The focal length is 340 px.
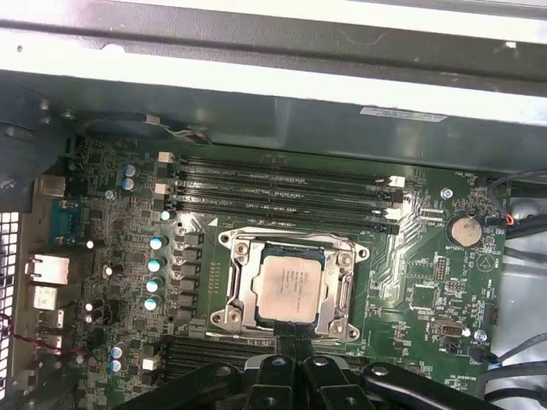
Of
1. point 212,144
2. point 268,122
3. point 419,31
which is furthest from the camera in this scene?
point 212,144

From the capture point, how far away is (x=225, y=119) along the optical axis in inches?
6.83

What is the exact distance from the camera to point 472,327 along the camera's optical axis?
9.21 inches

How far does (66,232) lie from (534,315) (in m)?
0.341

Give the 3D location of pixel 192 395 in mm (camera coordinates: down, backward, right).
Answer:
(54, -97, -23)

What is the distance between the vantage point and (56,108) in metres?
0.172

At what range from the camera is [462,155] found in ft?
0.614

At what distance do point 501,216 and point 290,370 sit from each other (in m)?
0.198

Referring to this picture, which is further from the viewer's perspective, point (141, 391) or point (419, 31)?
point (141, 391)

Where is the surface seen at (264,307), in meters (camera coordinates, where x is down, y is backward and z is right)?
(0.066, -0.228, -0.006)

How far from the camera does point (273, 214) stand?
23.1cm

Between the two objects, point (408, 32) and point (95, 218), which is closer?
point (408, 32)

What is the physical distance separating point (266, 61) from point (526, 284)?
266 mm

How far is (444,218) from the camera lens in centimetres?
23.1

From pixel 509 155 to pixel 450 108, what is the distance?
124 millimetres

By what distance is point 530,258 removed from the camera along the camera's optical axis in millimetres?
246

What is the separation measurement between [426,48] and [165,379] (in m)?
0.246

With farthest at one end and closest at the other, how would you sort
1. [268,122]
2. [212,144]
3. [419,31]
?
1. [212,144]
2. [268,122]
3. [419,31]

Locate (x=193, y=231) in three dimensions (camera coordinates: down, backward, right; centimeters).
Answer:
(1.5, -23.4, -5.5)

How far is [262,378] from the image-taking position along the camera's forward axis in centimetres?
10.2

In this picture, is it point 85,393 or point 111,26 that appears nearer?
point 111,26

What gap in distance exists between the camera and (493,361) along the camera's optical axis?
214 millimetres
